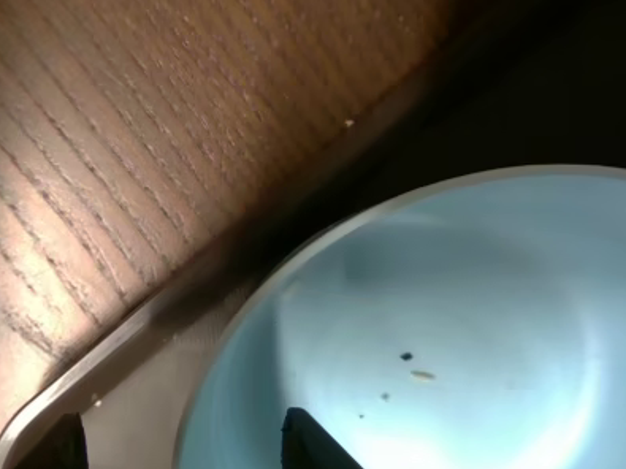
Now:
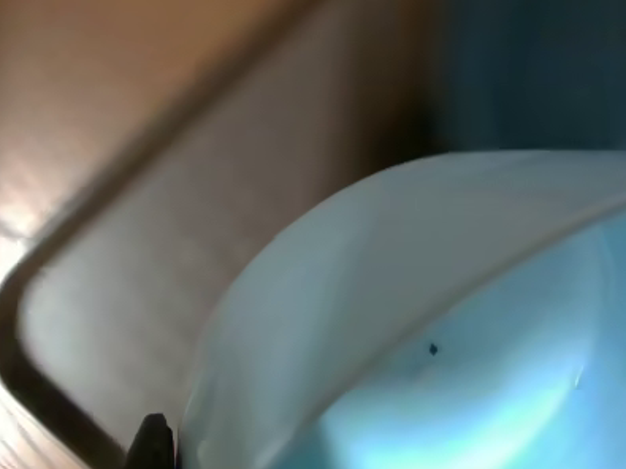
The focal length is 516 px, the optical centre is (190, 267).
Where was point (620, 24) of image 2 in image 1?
out of view
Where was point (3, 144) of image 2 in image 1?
[29, 193]
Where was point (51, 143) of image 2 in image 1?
[110, 193]
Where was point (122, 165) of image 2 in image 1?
[232, 233]
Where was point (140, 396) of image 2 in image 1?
out of view
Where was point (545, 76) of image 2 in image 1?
out of view
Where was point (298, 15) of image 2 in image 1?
out of view
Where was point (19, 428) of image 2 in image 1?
out of view
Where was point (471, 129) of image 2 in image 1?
out of view
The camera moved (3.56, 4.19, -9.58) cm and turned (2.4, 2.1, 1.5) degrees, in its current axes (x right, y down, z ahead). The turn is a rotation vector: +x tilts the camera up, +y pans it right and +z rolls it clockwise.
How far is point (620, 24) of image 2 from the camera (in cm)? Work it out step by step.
Match in image 1: out of view, so can't triangulate
Estimated depth ≈ 21.3 cm
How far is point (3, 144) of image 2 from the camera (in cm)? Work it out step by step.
Match in image 1: (29, 193)
Lens distortion: small
Corrected for the turn = (29, 193) rotated by (-2.4, -2.1, -1.5) degrees = (7, 219)
Shift in y = 219 - 144 = 75 px
Pixels from centre = 219 - 267 = -48 px
Depth = (focal length * move down - pixels from centre * move ahead) / shift = (516 * 4.19 - (-48) * (-9.58)) / 75 = (2162.04 - 459.84) / 75 = 1702.2 / 75 = 22.7 cm
